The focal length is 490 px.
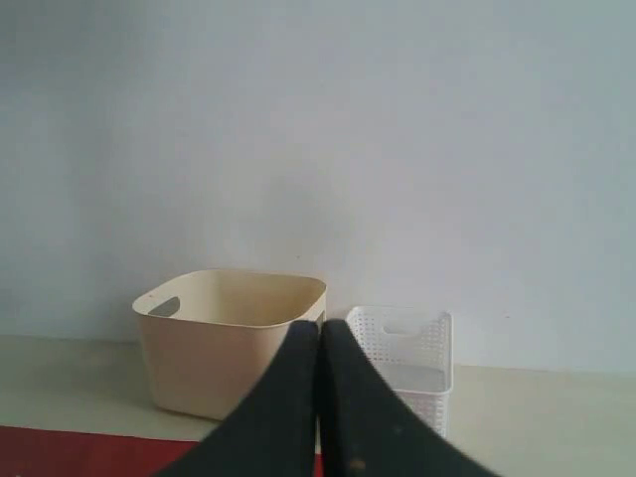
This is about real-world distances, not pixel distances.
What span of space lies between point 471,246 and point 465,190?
0.268 feet

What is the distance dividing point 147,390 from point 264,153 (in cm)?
38.4

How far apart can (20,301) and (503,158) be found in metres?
0.862

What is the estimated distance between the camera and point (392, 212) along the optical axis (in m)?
0.701

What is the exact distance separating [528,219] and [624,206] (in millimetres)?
114

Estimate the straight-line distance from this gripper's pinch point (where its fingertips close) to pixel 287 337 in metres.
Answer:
0.019

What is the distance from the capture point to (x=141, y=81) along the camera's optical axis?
2.414 ft

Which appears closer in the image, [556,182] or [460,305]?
[556,182]

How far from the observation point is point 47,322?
90.6cm

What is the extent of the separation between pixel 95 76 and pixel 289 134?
315 millimetres

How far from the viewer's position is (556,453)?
1.778ft

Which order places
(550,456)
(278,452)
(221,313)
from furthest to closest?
(221,313)
(550,456)
(278,452)

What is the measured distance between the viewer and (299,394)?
0.083 meters

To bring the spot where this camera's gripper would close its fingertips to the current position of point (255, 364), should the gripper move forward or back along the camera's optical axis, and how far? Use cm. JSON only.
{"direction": "forward", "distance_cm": 46.2}

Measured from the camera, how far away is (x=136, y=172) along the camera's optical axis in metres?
0.779

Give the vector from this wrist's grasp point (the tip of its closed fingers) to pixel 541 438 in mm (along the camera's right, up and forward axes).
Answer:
(256, -218, 446)

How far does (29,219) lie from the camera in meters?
0.853

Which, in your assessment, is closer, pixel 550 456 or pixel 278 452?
pixel 278 452

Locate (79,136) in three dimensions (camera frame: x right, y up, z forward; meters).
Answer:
(-0.375, 0.131, 0.785)

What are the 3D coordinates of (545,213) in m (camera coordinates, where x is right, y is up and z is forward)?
(0.303, 0.007, 0.654)

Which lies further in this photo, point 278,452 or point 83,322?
point 83,322

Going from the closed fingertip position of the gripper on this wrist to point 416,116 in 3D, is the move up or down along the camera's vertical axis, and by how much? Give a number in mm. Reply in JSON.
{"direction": "up", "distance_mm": 170}

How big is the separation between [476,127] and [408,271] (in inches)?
8.80

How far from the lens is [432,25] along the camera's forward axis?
2.046 ft

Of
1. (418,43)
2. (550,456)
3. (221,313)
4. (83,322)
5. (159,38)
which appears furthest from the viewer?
(83,322)

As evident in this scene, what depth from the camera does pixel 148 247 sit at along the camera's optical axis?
81.4 centimetres

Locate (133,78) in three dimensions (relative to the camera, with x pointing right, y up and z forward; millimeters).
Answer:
(-273, 210, 737)
